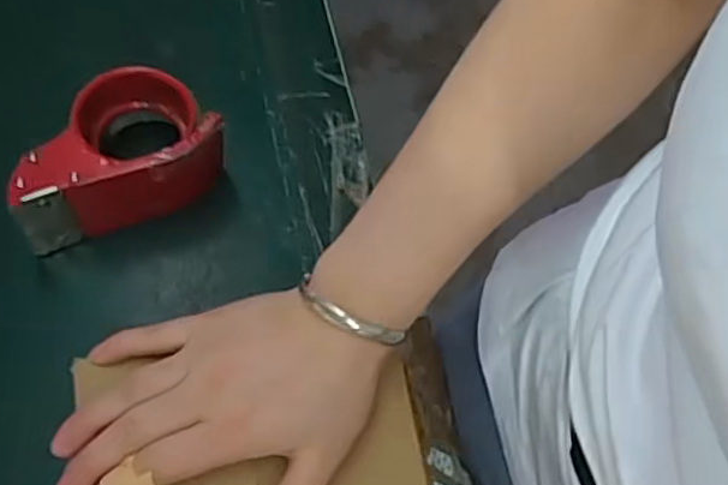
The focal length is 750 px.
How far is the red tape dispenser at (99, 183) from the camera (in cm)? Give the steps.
Edges: (6, 191), (222, 118)
True size ≈ 15.6 cm
Size in pixels = √((222 − 6)² + (191 − 118)²) = 228 px
Depth = focal length × true size ÷ size in pixels = 750 × 15.6 ÷ 228 = 51.3 cm
